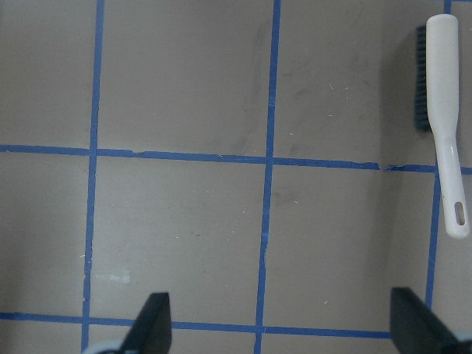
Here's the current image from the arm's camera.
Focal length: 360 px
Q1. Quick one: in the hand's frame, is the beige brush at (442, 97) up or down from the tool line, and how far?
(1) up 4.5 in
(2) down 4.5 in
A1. (1)

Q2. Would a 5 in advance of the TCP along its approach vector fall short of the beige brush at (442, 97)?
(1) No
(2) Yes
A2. (2)

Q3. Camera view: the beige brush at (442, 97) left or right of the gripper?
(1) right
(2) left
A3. (1)

